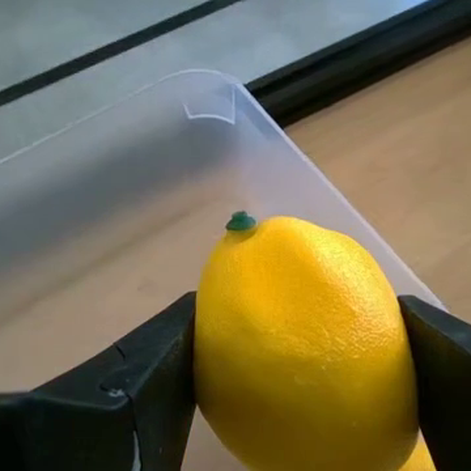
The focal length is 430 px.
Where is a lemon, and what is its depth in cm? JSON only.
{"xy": [305, 365], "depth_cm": 7.9}
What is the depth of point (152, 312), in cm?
18.0
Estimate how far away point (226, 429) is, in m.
0.087
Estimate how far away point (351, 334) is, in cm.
8.2
